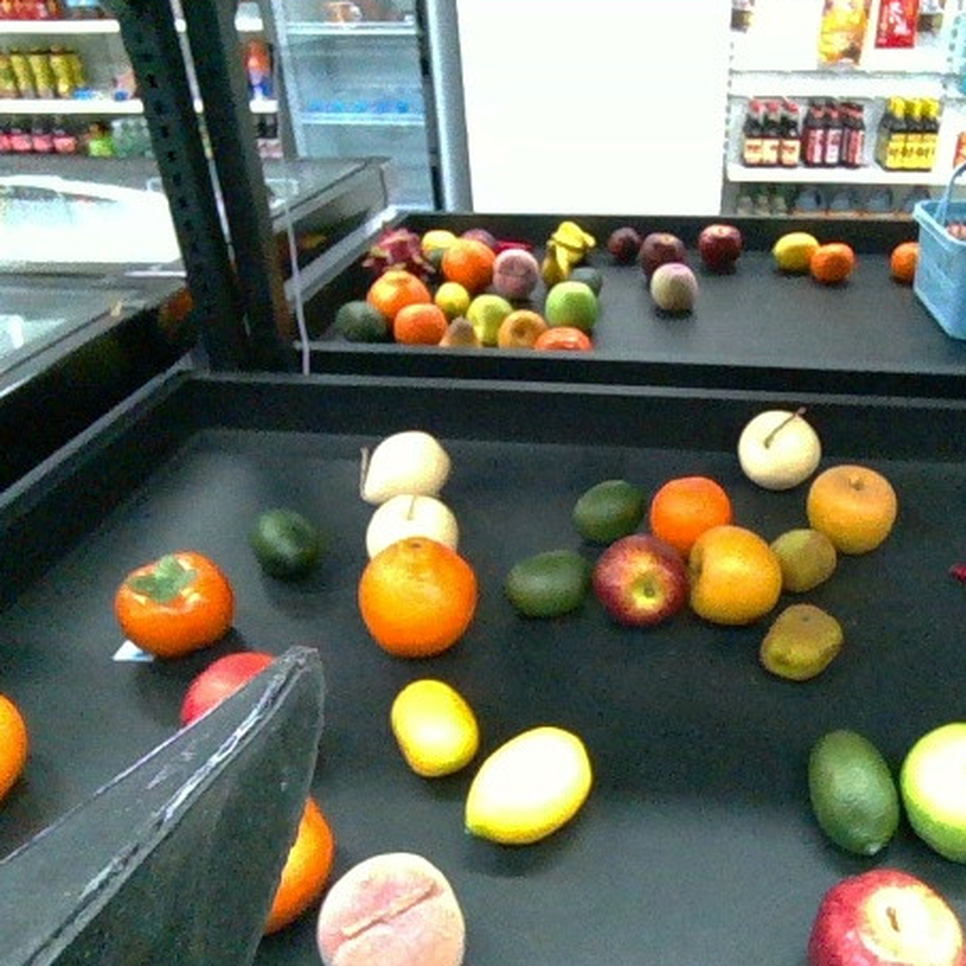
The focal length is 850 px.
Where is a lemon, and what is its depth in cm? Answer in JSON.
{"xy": [527, 785], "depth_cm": 55.2}
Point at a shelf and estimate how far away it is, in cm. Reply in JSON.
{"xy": [679, 717], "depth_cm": 67.4}
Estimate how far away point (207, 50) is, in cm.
92.4
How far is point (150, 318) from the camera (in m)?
1.142
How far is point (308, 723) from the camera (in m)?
0.095
